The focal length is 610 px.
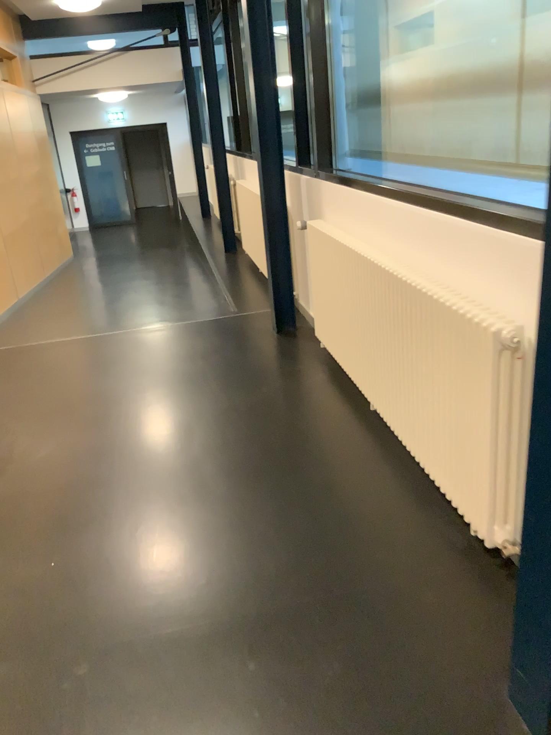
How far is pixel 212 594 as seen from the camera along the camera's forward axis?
2012mm

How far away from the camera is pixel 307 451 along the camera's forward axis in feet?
9.30

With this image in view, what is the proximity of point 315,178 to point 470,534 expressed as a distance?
2.44 m

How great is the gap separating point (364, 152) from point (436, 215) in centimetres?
198

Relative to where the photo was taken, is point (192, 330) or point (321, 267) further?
point (192, 330)

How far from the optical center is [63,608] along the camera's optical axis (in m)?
2.01

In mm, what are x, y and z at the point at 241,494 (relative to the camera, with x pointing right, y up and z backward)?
(-138, -560, -2555)

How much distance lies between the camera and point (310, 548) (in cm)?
218

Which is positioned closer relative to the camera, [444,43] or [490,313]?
[490,313]

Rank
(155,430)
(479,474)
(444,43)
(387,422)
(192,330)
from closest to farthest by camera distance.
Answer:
(479,474), (444,43), (387,422), (155,430), (192,330)

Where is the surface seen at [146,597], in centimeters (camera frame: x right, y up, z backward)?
(-42, -79, -203)

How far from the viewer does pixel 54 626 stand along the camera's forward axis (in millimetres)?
1946

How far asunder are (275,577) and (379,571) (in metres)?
0.35

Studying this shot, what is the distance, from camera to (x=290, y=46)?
13.5 ft

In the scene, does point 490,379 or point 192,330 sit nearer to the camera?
point 490,379

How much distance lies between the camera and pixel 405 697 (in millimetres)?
1594

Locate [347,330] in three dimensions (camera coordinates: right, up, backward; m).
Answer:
(0.39, 0.15, -3.25)

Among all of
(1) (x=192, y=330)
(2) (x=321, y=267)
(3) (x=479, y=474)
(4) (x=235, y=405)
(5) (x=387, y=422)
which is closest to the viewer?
(3) (x=479, y=474)

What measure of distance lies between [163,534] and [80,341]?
2.66 metres

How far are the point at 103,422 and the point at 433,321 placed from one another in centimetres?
195

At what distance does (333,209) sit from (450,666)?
2474mm

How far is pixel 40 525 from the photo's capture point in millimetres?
2457

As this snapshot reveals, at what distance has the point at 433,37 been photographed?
258 centimetres
